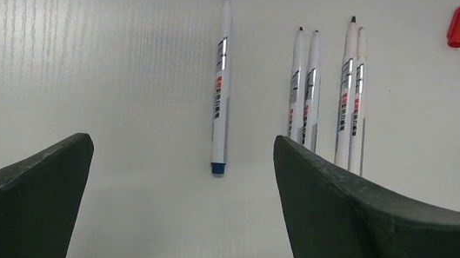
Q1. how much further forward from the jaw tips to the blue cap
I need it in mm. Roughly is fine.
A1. Approx. 35 mm.

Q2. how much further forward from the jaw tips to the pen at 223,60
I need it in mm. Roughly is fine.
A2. Approx. 101 mm.

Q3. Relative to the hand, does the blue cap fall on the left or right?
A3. It's right for the blue cap.

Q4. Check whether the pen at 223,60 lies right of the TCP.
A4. yes

